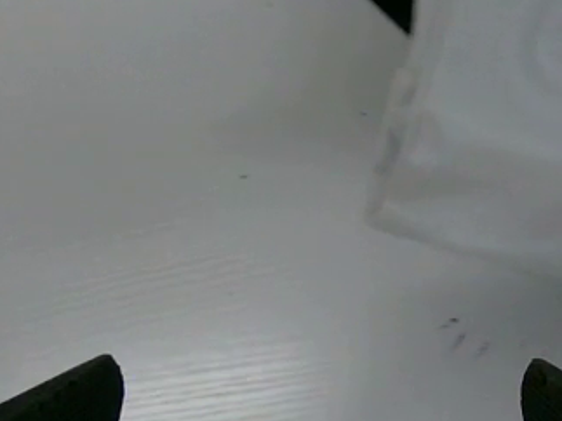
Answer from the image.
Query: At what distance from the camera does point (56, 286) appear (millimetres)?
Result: Point (56, 286) sits about 411 millimetres away.
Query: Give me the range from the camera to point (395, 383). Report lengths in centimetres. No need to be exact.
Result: It's roughly 37 centimetres from the lens.
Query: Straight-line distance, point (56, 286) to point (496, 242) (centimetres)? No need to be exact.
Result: Somewhere around 27 centimetres.
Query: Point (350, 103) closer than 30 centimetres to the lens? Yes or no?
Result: No.
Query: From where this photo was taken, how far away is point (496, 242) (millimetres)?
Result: 255 millimetres, roughly.
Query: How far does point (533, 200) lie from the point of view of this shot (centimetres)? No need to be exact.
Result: I'd say 25 centimetres.
